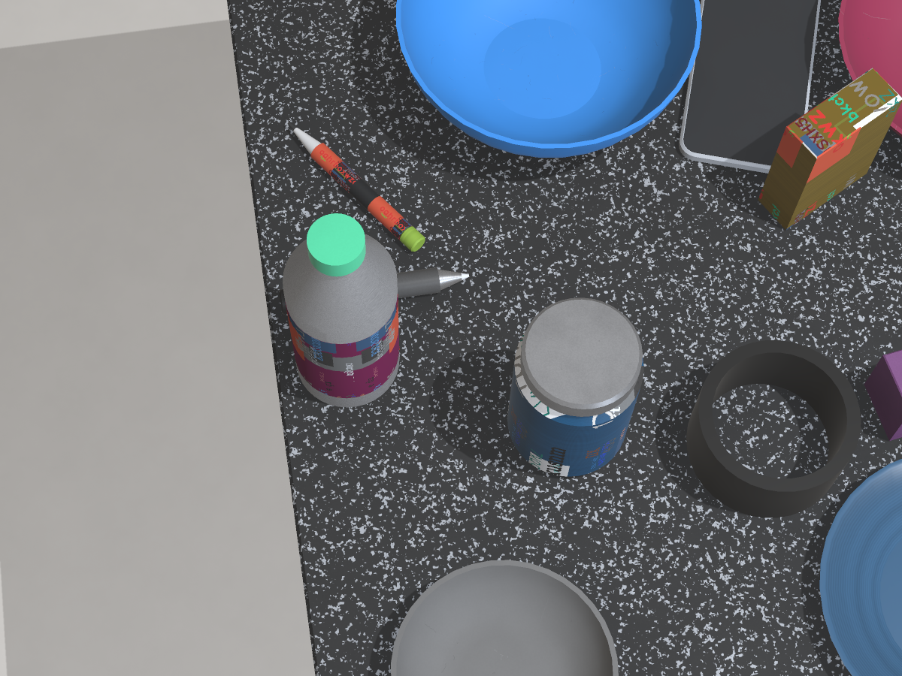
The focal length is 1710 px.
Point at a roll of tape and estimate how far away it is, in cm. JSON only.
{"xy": [800, 381], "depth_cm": 100.1}
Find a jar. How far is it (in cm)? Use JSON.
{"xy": [574, 386], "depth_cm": 90.1}
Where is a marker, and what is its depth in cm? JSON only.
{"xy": [361, 191], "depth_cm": 105.5}
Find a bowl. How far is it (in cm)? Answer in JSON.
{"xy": [549, 67], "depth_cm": 110.2}
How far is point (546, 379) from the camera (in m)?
0.90
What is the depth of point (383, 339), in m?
0.94
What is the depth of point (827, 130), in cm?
98.6
